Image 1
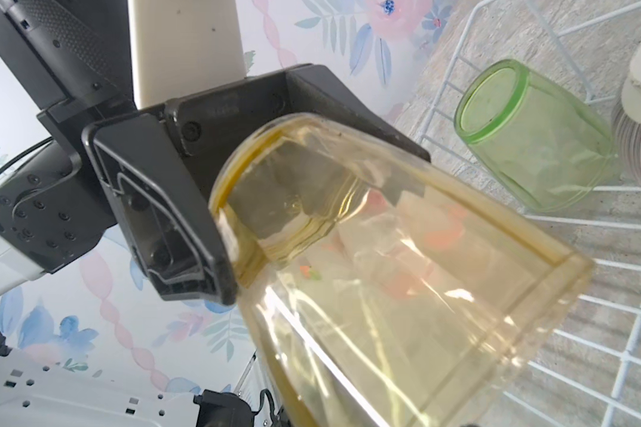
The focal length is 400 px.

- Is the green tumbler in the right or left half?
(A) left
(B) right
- B
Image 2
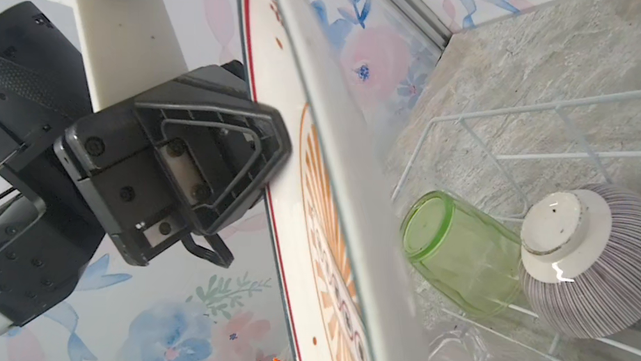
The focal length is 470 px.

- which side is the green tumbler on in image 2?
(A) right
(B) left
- A
